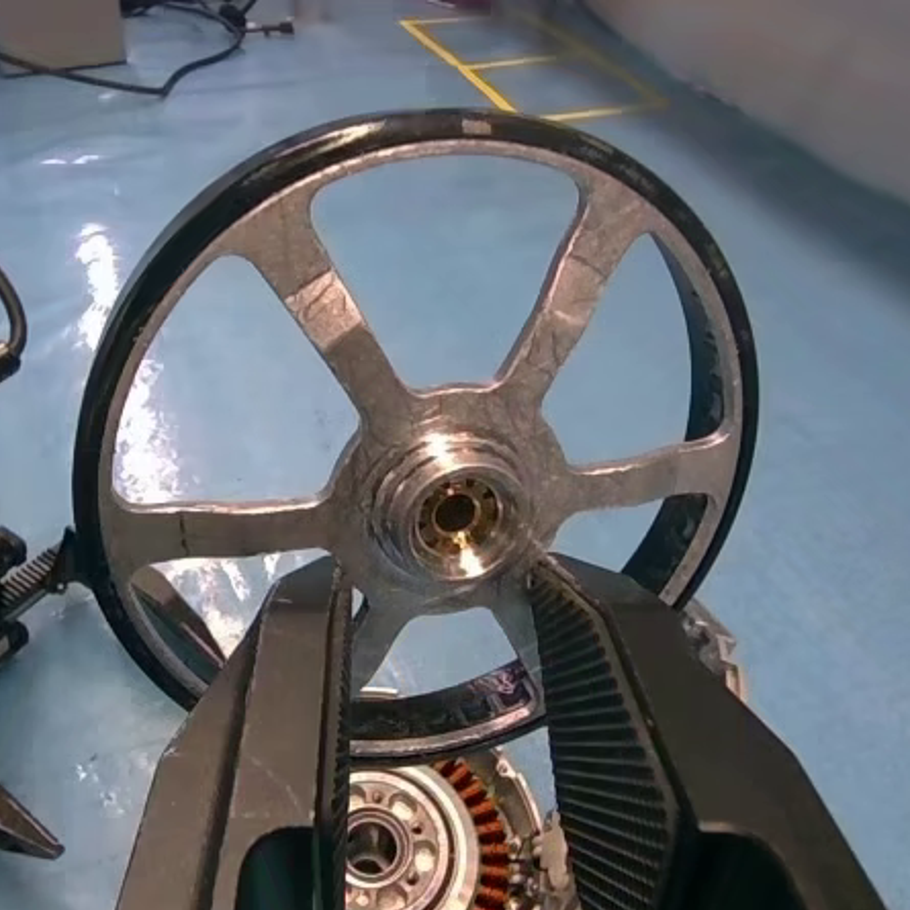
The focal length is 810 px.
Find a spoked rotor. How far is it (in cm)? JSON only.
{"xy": [452, 489], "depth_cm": 9.6}
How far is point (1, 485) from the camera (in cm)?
37.3
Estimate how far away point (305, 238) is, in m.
0.089
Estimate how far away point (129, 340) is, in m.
0.093
